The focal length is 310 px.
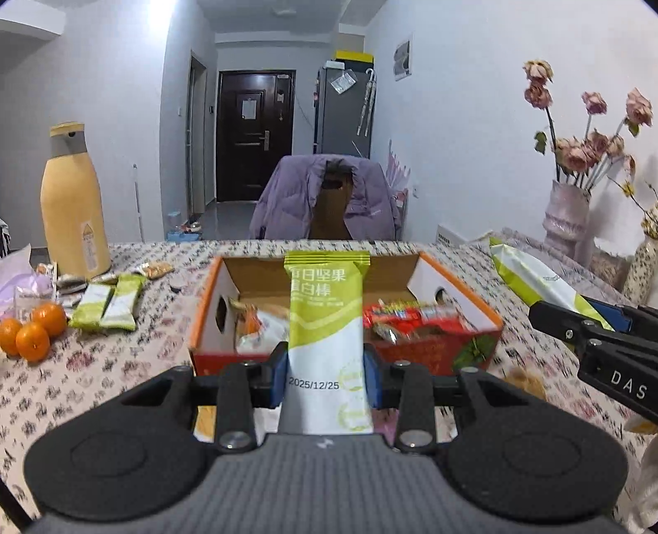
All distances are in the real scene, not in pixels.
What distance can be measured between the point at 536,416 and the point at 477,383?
0.088ft

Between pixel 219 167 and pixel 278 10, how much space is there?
8.300 ft

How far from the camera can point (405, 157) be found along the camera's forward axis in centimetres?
213.5

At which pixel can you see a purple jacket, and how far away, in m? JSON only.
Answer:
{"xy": [292, 198], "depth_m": 1.217}

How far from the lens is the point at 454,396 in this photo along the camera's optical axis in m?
0.090

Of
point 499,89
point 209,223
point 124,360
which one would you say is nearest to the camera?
point 124,360

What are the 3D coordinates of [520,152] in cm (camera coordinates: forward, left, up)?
(97.7, -74.2, 45.0)

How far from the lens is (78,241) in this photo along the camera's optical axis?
0.437 metres

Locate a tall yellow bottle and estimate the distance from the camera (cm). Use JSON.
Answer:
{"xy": [72, 205], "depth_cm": 41.2}

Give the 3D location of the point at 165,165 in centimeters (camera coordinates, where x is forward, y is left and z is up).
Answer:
(248.5, 150.9, 94.9)

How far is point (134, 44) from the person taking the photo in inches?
70.93

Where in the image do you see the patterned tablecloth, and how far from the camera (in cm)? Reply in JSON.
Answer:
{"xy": [122, 371], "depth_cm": 28.5}

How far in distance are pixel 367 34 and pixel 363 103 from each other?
1057 millimetres

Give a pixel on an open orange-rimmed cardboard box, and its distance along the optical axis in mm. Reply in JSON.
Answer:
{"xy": [454, 280], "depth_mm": 411}

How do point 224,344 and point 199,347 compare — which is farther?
point 224,344

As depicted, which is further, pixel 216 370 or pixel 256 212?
pixel 256 212

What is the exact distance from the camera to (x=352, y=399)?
119 millimetres

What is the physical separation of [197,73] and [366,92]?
88.18 inches

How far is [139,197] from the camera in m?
2.377

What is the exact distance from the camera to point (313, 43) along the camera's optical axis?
3804 millimetres

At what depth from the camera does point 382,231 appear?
1.286 metres
